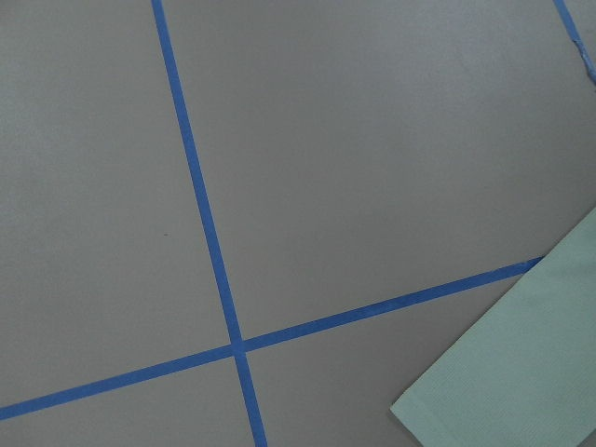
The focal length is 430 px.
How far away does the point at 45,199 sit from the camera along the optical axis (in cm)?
39.1

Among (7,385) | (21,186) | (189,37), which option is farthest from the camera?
(189,37)

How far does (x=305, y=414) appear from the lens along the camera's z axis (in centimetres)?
36.1

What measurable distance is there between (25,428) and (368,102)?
0.41 meters

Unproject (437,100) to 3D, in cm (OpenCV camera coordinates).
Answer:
(13.3, -12.1, 41.7)

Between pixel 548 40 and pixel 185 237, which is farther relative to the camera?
pixel 548 40

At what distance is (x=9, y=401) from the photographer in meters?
0.36

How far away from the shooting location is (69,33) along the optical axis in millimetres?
423

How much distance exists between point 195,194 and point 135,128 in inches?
3.41

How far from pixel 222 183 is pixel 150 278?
105 millimetres

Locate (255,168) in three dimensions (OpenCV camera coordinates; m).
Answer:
(-0.040, -0.054, 0.401)

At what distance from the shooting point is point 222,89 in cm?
41.5

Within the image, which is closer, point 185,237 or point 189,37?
point 185,237

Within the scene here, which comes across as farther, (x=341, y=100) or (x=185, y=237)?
(x=341, y=100)

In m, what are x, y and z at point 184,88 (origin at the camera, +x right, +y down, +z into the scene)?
(-0.109, -0.131, 0.414)

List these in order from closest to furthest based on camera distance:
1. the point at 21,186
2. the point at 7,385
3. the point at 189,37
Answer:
1. the point at 7,385
2. the point at 21,186
3. the point at 189,37

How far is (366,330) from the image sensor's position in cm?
37.4

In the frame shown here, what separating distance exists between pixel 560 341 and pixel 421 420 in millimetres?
140

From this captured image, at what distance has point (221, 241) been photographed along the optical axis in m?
0.39

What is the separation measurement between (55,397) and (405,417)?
0.29 m

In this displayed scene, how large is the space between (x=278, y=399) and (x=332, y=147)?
228 millimetres

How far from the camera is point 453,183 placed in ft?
1.31

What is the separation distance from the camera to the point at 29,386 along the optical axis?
0.36 metres
